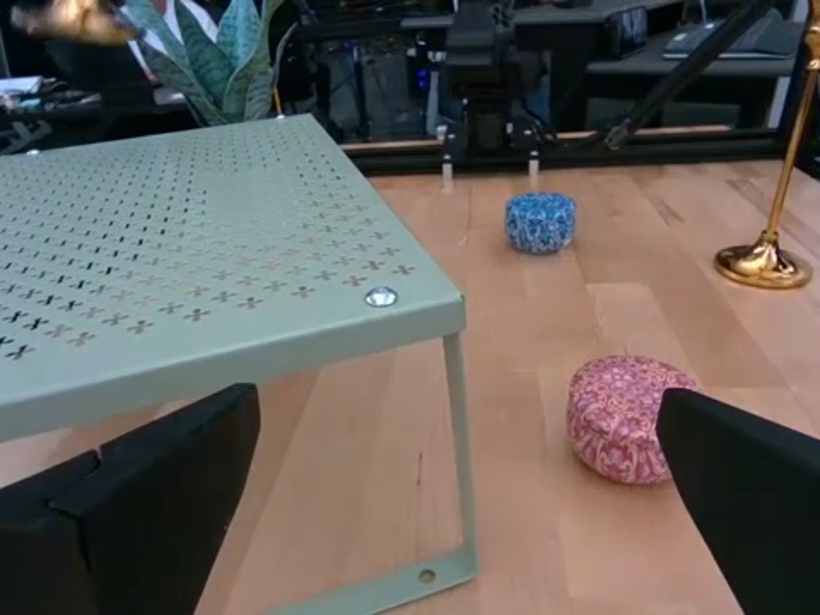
> Give me the fingertip distance to the round blue patterned dish seen at (538,210).
(A) 62.9 cm
(B) 26.5 cm
(C) 40.8 cm
(D) 96.8 cm
C
